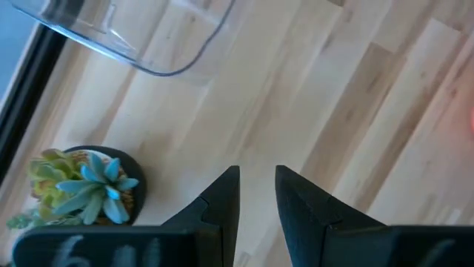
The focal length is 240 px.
**Question:** Tell me the along-axis distance from the gripper's tips to the dark pot seen at (132, 169).
[A] 8.1 cm
[B] 20.7 cm
[C] 12.9 cm
**Answer:** C

**Question:** In your own frame, how far and which ways do you need to move to touch the potted plant seen at (87, 178)?
[A] left 13.1 cm / up 4.2 cm / forward 7.0 cm
[B] left 13.1 cm / down 4.2 cm / forward 7.0 cm
[C] right 13.1 cm / down 4.2 cm / forward 7.0 cm
[D] right 13.1 cm / up 4.2 cm / forward 7.0 cm
**Answer:** B

**Question:** Quick one: lateral offset from the jaws to the dark pot seen at (132, 169)?
[A] right 12.4 cm
[B] left 12.4 cm
**Answer:** B

